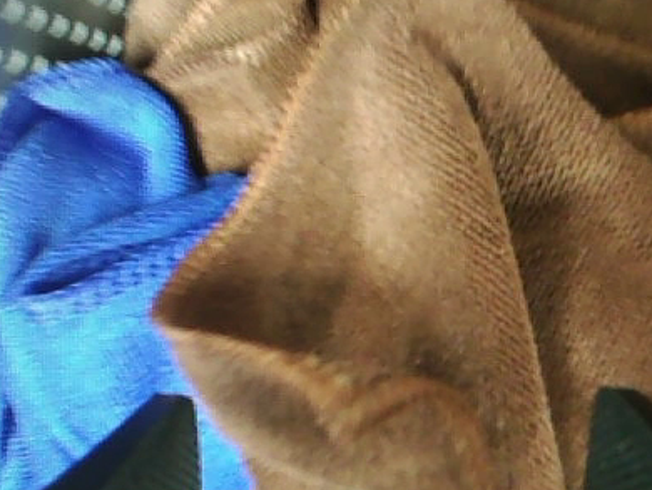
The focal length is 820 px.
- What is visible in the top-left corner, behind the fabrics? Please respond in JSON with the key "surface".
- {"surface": "dark surface with rows of light spots or holes"}
- Say the depth of the towel near <494, 204>.
- 144 mm
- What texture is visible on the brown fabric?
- Fine ribbed lines
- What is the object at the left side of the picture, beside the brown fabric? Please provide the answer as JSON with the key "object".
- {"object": "blue cloth"}
- Depth to the surface at <554, 338>, please.
- 161 mm
- From the viewpoint of this shot, is the blue cloth near <61, 323> under 90 mm away? Return a boolean.
- False
